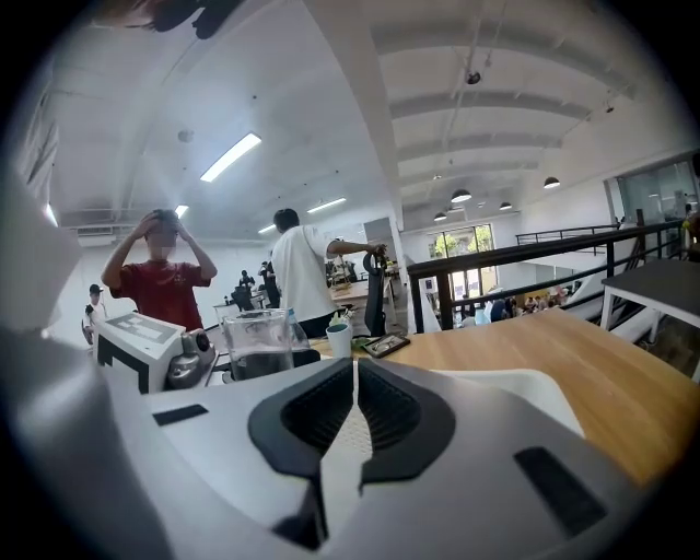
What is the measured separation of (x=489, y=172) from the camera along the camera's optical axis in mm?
3662

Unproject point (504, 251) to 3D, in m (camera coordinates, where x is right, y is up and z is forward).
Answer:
(0.748, 0.134, 0.652)

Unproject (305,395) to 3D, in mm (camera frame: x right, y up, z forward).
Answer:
(-22, -54, 64)

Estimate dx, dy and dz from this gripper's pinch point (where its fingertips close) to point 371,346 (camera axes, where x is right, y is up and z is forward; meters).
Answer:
(0.069, -0.201, 0.478)

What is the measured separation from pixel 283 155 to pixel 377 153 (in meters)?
2.518

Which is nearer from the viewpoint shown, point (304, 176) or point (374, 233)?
point (304, 176)

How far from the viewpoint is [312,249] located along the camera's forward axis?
1.085m

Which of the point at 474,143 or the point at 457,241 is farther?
the point at 457,241

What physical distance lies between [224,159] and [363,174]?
11.757 ft

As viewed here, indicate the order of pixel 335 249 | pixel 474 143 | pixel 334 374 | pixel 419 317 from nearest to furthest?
pixel 334 374, pixel 419 317, pixel 335 249, pixel 474 143

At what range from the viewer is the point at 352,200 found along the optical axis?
5001mm

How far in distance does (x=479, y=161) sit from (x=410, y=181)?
212.4cm

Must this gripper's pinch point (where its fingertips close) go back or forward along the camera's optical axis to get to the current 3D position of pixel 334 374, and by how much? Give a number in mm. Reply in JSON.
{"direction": "back", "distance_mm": 22}

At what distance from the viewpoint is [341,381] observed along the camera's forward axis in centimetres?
8.9

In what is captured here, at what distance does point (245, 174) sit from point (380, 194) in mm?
3739

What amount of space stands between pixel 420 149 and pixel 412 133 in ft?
1.928

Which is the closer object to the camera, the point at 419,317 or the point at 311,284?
the point at 419,317

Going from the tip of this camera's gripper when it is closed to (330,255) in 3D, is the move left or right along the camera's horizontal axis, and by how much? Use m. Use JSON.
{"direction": "left", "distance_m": 0.147}

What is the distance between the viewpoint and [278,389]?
2.48 inches

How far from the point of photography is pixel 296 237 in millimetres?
1057

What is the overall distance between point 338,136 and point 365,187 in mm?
2261

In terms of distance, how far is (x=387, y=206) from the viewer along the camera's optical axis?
15.983ft

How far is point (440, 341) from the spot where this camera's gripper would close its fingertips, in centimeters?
55.8

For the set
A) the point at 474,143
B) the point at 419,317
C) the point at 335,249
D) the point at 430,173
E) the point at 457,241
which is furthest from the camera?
the point at 457,241

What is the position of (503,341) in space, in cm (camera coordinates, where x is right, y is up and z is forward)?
(49.1, -21.1, 41.5)

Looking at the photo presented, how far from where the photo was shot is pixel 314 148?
2.834m

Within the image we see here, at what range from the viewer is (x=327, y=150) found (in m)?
2.990
